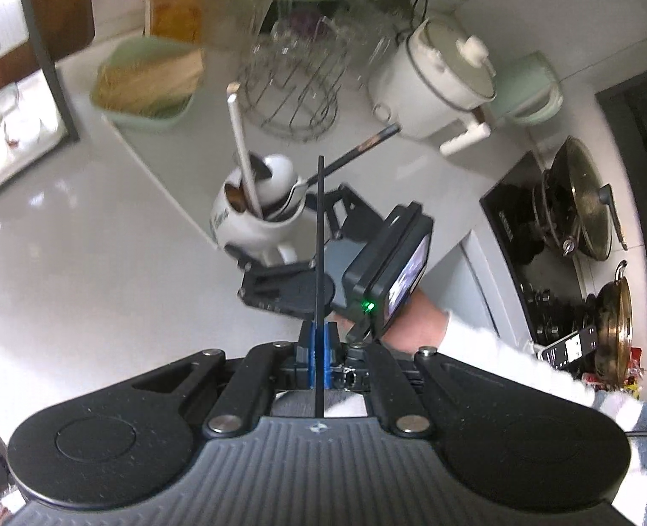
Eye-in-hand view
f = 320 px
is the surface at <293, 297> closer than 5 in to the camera no
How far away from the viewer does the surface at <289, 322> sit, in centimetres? 40.4 cm
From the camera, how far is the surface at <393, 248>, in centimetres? 22.7 cm
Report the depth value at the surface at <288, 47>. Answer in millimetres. 335 mm
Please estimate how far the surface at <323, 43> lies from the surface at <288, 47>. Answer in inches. 2.4 in
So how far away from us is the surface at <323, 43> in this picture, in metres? 0.363 m
